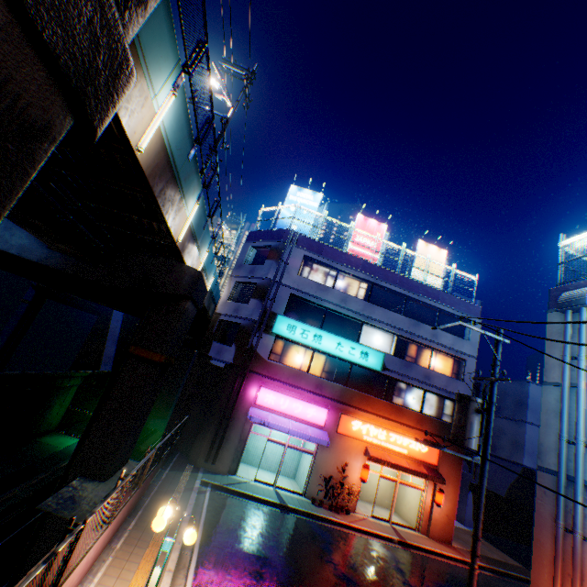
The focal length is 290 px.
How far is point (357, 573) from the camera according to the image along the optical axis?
11.5m

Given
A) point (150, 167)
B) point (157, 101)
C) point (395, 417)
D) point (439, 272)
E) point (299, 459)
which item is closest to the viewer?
point (157, 101)

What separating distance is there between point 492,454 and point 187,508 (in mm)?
23380

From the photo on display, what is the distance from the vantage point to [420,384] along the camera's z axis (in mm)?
20047

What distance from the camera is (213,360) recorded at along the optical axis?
19156 mm

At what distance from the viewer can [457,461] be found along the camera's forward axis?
63.1 ft

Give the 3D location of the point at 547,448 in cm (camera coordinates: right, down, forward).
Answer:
(891, 543, 1031)

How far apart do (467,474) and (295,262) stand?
902 inches

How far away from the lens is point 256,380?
59.3 feet

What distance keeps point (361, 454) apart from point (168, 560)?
1306 centimetres

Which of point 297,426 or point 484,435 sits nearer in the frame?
point 484,435

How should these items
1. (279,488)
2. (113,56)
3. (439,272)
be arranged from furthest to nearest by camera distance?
1. (439,272)
2. (279,488)
3. (113,56)

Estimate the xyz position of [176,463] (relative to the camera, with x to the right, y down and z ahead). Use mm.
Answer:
(-6235, 9071, 15648)

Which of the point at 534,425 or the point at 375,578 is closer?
the point at 375,578

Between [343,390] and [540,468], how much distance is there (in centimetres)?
1024

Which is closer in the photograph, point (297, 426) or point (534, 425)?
point (297, 426)

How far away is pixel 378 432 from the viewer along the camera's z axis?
18.8m

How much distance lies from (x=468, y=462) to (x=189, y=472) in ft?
76.9

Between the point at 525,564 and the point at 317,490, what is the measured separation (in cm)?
1467

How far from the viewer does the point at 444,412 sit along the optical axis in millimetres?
20562

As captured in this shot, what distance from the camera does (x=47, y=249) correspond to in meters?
12.8

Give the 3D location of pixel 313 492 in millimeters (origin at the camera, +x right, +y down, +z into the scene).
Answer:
(1169, 11776, 17406)

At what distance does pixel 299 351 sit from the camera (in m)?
19.6
